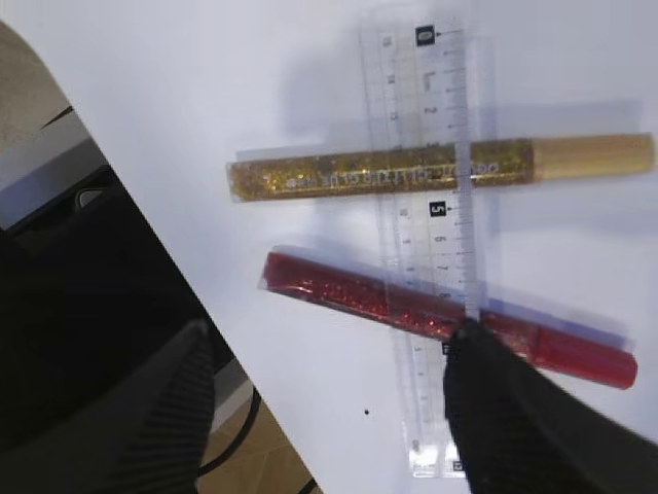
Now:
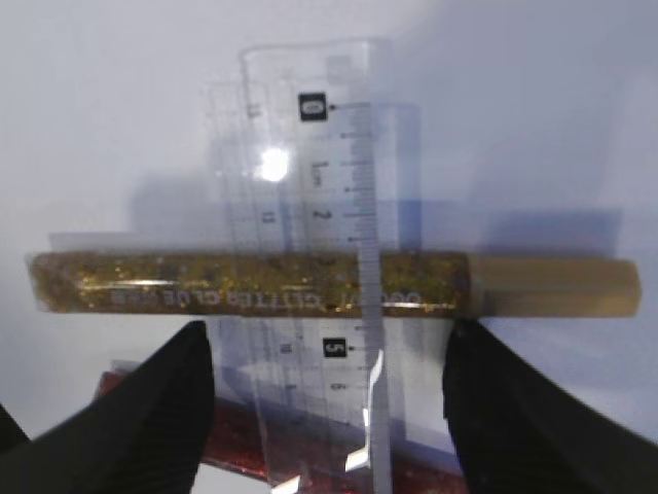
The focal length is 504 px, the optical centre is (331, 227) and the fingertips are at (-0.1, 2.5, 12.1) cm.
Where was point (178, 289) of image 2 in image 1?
[330, 175]
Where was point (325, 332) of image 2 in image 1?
[431, 199]
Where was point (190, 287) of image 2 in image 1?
[339, 173]
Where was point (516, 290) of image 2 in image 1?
[566, 159]
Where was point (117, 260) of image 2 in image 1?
[288, 161]
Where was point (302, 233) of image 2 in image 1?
[416, 124]
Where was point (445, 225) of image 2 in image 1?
[514, 121]
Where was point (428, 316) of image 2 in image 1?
[504, 184]
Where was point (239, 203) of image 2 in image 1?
[374, 107]
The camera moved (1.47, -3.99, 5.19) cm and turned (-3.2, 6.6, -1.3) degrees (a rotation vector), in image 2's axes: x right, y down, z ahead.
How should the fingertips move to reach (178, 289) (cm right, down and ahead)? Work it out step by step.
Same point in image 1: (330, 175)
Lens distortion: small
Corrected for the turn = (330, 175) rotated by (3.2, -6.6, 1.3) degrees = (273, 145)
Shift in y = 145 - 289 = -144 px
Pixels from centre = 145 - 227 = -82 px
Depth = (focal length * move down - pixels from centre * move ahead) / shift = (504 * (-3.99) - (-82) * 5.19) / (-144) = (-2010.96 - (-425.58)) / (-144) = -1585.38 / (-144) = 11.0 cm
Right of the camera = (x - centre x) * depth / focal length = (178 - 331) * 11.0 / 504 = -3.3 cm
Down from the camera = (y - centre y) * depth / focal length = (289 - 227) * 11.0 / 504 = 1.4 cm
Offset = (right, down, depth) - fingertips = (-3.3, 1.4, 11.0) - (-0.1, 2.5, 12.1) = (-3.2, -1.1, -1.1) cm
If I closed now, would that point be between the fingertips? maybe
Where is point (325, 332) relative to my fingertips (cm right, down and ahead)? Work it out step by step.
Same point in image 1: (431, 199)
Lens distortion: small
Corrected for the turn = (431, 199) rotated by (3.2, -6.6, 1.3) degrees = (373, 173)
Shift in y = 173 - 332 = -159 px
Pixels from centre = 173 - 227 = -54 px
Depth = (focal length * move down - pixels from centre * move ahead) / shift = (504 * (-3.99) - (-54) * 5.19) / (-159) = (-2010.96 - (-280.26)) / (-159) = -1730.7 / (-159) = 10.9 cm
Right of the camera = (x - centre x) * depth / focal length = (325 - 331) * 10.9 / 504 = -0.1 cm
Down from the camera = (y - centre y) * depth / focal length = (332 - 227) * 10.9 / 504 = 2.3 cm
Offset = (right, down, depth) - fingertips = (-0.1, 2.3, 10.9) - (-0.1, 2.5, 12.1) = (0.0, -0.2, -1.2) cm
If I closed now, would that point be between the fingertips? yes
